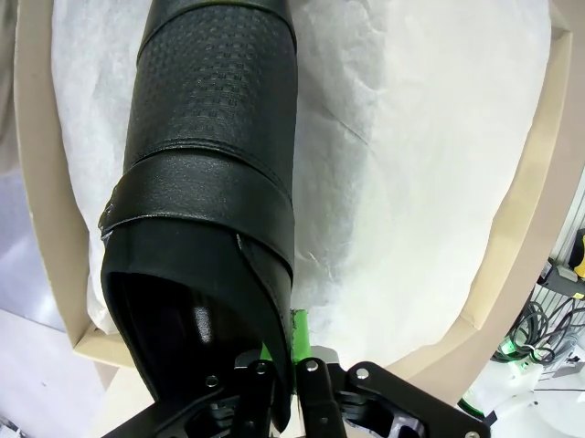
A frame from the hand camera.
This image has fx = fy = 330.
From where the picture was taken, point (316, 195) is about 0.178 meters away.
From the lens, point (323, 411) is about 0.082 meters away.
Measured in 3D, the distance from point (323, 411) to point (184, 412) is 0.042 meters.
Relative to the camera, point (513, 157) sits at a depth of 0.232 meters.
